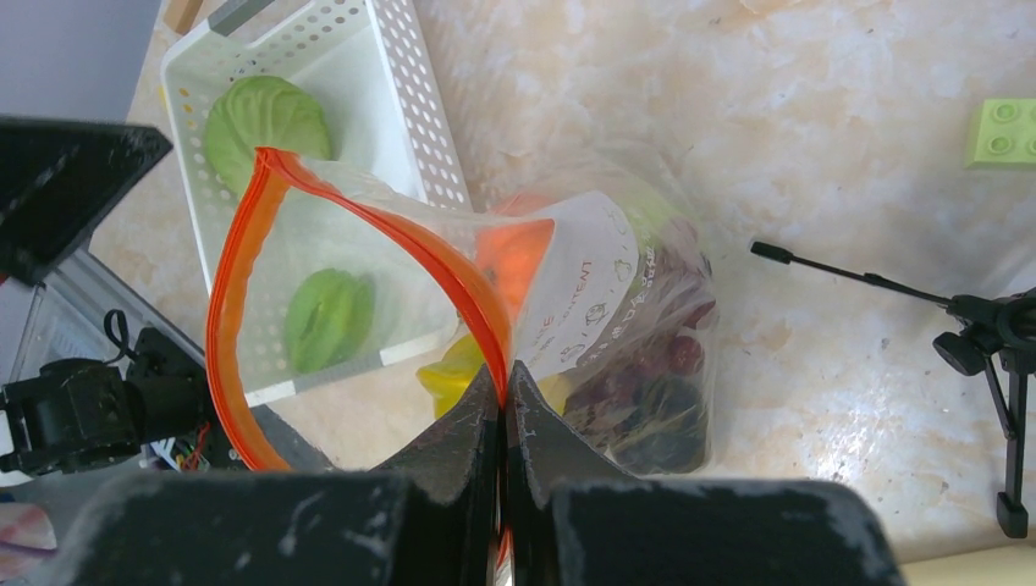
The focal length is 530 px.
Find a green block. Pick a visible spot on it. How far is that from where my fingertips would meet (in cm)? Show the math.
Where the fingertips would meet: at (504, 369), depth ≈ 14.9 cm
Green block: at (1002, 139), depth ≈ 26.4 cm
Forward = object depth - fingertip depth = 26.4 - 14.9 = 11.5 cm
Right of the fingertips ≈ 24.9 cm
Down from the fingertips ≈ -10.0 cm
Total distance = √(forward² + right² + down²) = √(11.5² + 24.9² + (-10.0)²) = 29.2 cm
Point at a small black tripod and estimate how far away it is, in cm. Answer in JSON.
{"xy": [998, 320], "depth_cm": 22.6}
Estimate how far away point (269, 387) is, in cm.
38.2
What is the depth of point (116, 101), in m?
0.619
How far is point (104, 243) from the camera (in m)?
0.600
